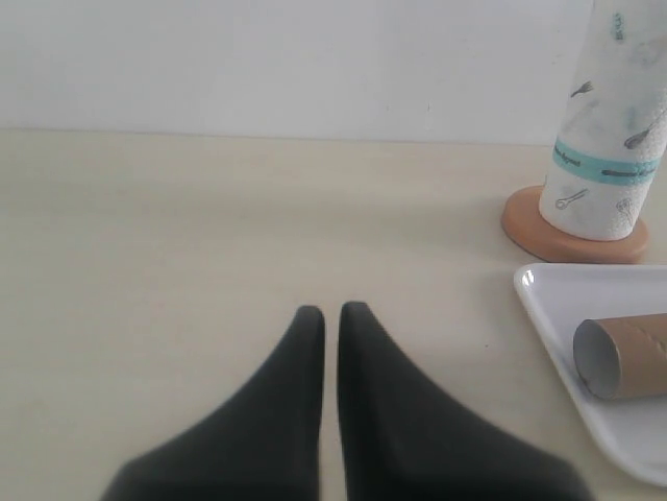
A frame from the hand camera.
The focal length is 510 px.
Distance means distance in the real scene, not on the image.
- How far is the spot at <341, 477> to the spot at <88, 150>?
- It comes to 51.7 centimeters.
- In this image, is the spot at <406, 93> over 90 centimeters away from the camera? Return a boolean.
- false
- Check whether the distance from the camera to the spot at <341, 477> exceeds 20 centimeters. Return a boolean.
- true
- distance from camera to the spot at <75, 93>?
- Roughly 64.9 centimeters from the viewpoint.
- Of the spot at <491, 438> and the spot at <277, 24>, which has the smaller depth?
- The closer one is the spot at <491, 438>.
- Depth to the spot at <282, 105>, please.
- Maybe 65.9 centimeters.
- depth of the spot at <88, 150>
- It's roughly 63.5 centimeters from the lens.
